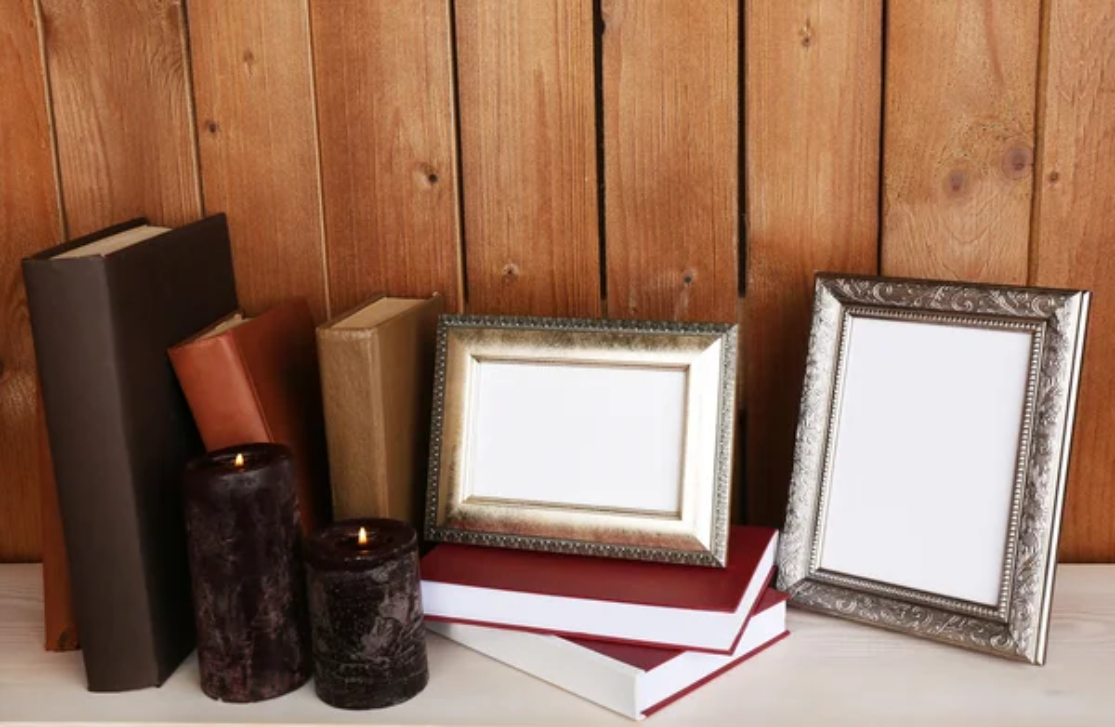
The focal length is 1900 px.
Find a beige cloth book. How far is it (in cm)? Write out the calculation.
Location: (380, 406)
Opposite edges: (374, 515), (383, 298)
Size in pixels = √((383 − 374)² + (515 − 298)²) = 217 px
Physical size ≈ 14.1 cm
Depth = focal length × physical size ÷ size in pixels = 1900 × 14.1 ÷ 217 = 123.5 cm
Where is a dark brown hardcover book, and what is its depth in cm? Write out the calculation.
Location: (127, 428)
Opposite edges: (123, 688), (127, 224)
Size in pixels = √((127 − 123)² + (688 − 224)²) = 464 px
Physical size ≈ 28.7 cm
Depth = focal length × physical size ÷ size in pixels = 1900 × 28.7 ÷ 464 = 117.5 cm
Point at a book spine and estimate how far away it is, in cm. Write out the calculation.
Location: (91, 465)
Opposite edges: (62, 261), (125, 688)
Size in pixels = √((125 − 62)² + (688 − 261)²) = 432 px
Physical size ≈ 26.3 cm
Depth = focal length × physical size ÷ size in pixels = 1900 × 26.3 ÷ 432 = 115.7 cm
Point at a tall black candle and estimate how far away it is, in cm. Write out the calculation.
Location: (248, 573)
Opposite edges: (238, 447), (255, 700)
Size in pixels = √((255 − 238)² + (700 − 447)²) = 254 px
Physical size ≈ 15.3 cm
Depth = focal length × physical size ÷ size in pixels = 1900 × 15.3 ÷ 254 = 114.4 cm
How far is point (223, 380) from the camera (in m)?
1.21
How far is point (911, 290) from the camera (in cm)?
121.1
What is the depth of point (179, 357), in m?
1.20
